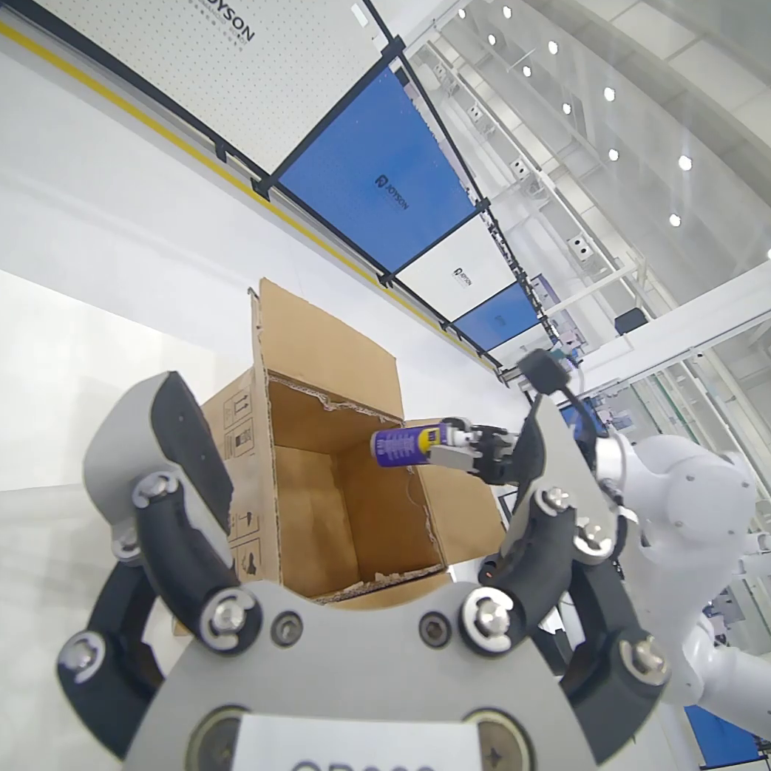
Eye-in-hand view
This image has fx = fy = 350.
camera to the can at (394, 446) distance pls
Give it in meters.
0.414 m
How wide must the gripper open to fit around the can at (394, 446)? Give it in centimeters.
4.3 cm
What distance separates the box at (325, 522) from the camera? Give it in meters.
0.564 m
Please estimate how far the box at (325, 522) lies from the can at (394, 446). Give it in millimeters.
234 mm
